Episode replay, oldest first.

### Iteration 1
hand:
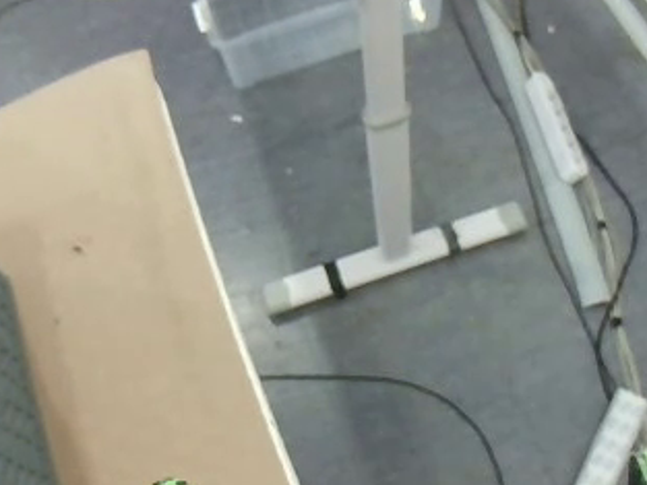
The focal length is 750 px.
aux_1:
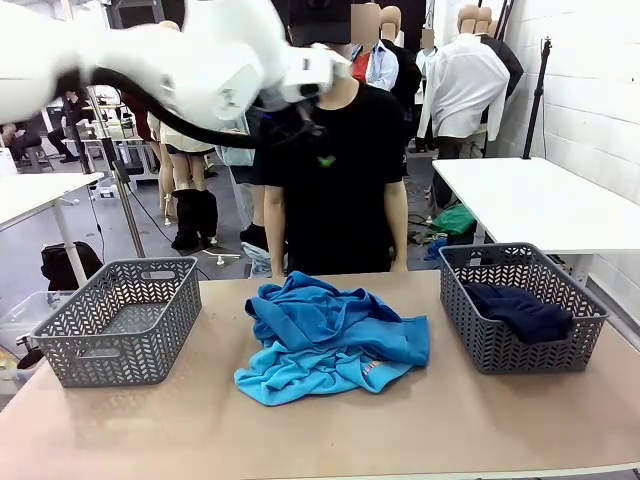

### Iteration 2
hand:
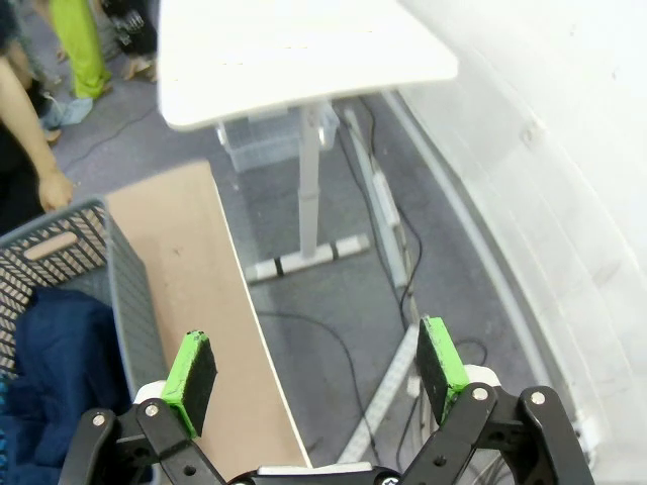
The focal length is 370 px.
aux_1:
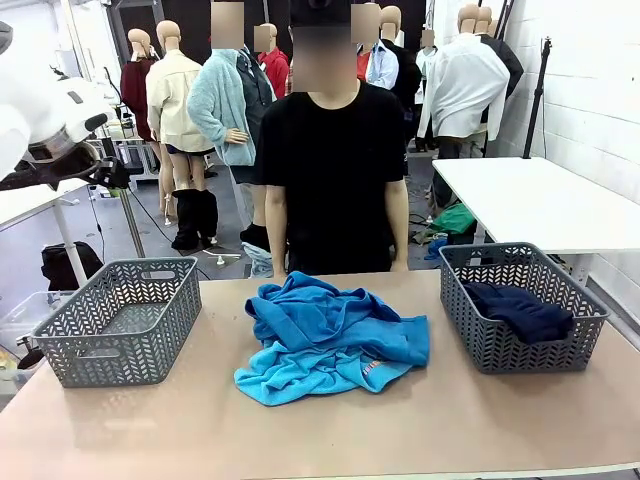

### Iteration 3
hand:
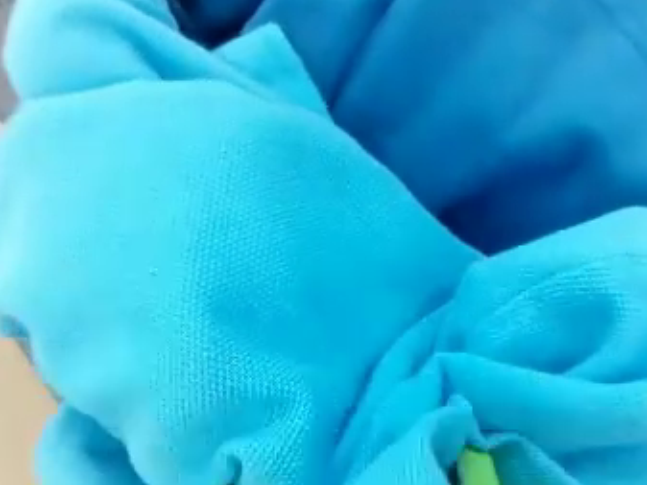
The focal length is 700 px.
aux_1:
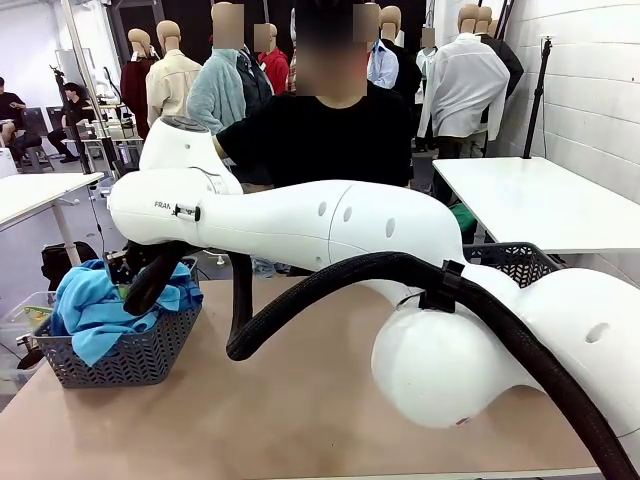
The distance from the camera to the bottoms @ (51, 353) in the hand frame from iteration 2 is 0.30 meters.
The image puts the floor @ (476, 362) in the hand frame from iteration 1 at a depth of 1.28 meters.
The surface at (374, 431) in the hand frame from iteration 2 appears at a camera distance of 1.15 meters.
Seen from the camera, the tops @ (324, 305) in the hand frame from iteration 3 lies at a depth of 0.13 meters.
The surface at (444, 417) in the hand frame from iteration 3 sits 0.12 meters from the camera.
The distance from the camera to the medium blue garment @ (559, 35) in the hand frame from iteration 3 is 0.16 meters.
